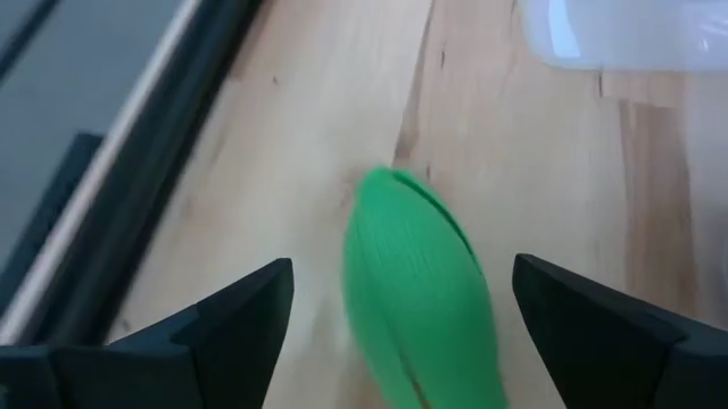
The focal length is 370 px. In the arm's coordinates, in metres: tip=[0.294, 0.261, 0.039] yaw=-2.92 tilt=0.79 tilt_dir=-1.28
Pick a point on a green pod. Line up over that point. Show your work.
Green pod: pixel (423, 290)
Spot straight below the gripper: (401, 274)
Offset right in the image: about 0.006 m
Offset up in the image: about -0.004 m
Image right, in the arm's axes = (cos(yaw), sin(yaw)) = (cos(-2.92), sin(-2.92)) = (-0.976, -0.220)
Image up, in the arm's axes = (-sin(yaw), cos(yaw)) = (0.220, -0.976)
Move = offset right * image right + offset up * image up = 0.006 * (-0.976, -0.220) + (-0.004) * (0.220, -0.976) = (-0.007, 0.003) m
New position = tip + move = (0.294, 0.261) + (-0.007, 0.003) = (0.287, 0.264) m
Length of the move = sqrt((-0.007)^2 + 0.003^2) = 0.008 m
Lined up already (within 0.02 m)? 0.008 < 0.02, so yes
